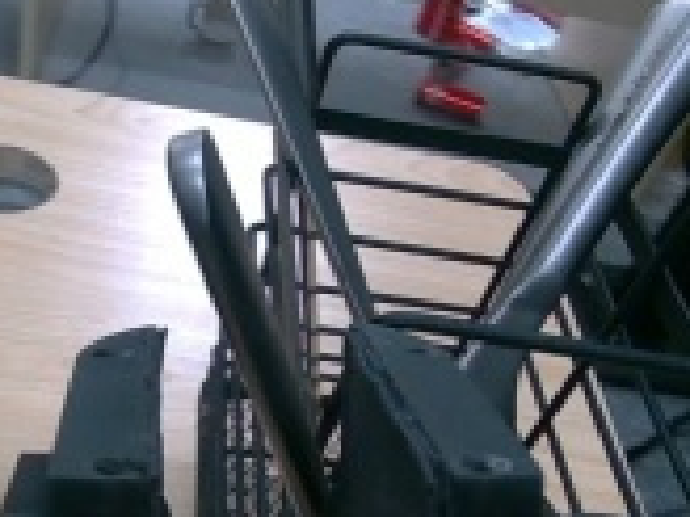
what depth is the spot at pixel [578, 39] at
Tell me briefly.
Estimated at 221 centimetres.
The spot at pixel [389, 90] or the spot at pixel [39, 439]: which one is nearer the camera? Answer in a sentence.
That would be the spot at pixel [39, 439].
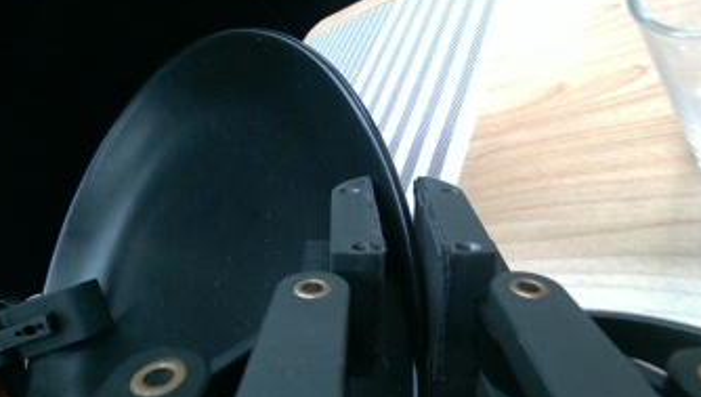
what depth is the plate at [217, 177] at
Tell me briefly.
Estimated at 19 centimetres.
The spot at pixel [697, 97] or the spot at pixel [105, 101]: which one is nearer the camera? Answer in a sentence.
That would be the spot at pixel [697, 97].
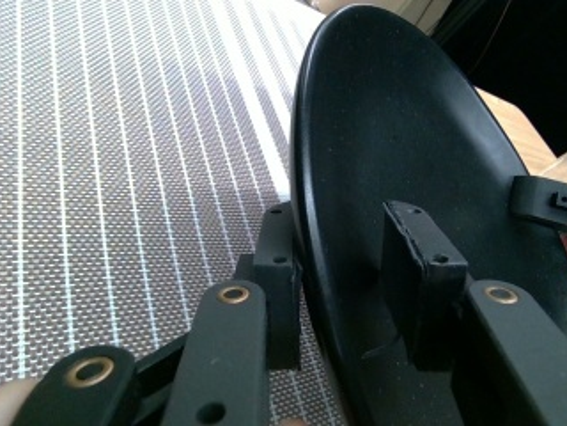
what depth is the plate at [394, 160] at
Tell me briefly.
Estimated at 16 centimetres.
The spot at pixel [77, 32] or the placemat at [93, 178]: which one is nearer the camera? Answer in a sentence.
That would be the placemat at [93, 178].
